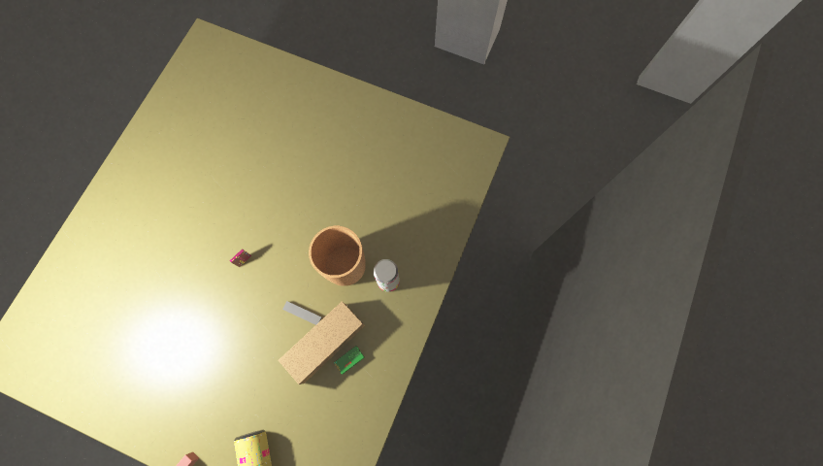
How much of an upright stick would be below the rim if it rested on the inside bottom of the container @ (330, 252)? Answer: 14.9 cm
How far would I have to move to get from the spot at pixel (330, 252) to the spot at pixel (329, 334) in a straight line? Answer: 20.4 cm
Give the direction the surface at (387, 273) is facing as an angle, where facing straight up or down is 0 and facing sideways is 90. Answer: 0 degrees
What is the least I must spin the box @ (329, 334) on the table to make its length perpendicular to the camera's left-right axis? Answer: 46 degrees
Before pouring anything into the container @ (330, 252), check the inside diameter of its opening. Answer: 10.4 cm
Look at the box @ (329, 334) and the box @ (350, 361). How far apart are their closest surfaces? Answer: 1.3 cm
